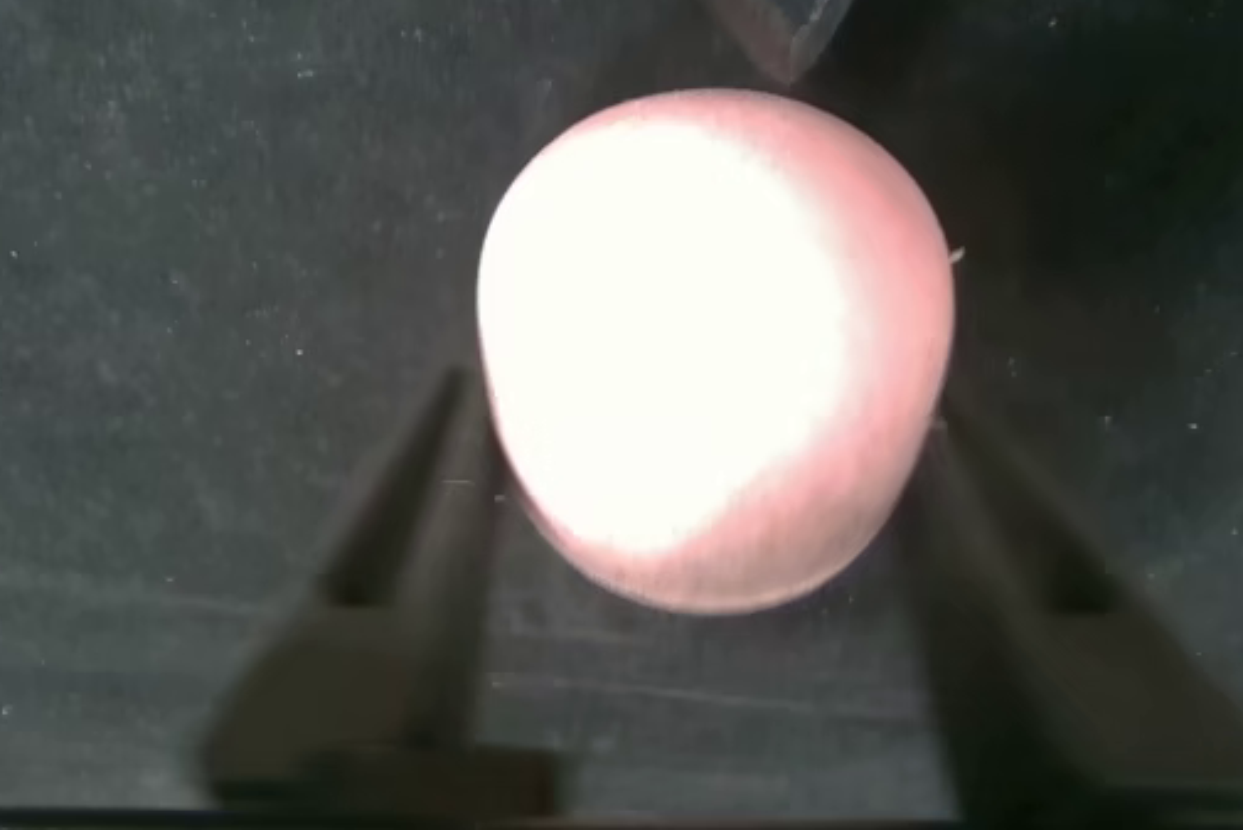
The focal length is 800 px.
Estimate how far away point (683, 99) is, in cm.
9.9
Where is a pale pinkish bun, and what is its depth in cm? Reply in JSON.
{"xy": [717, 304], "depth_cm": 9.0}
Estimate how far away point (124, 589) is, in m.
0.19
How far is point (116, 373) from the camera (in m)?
0.15
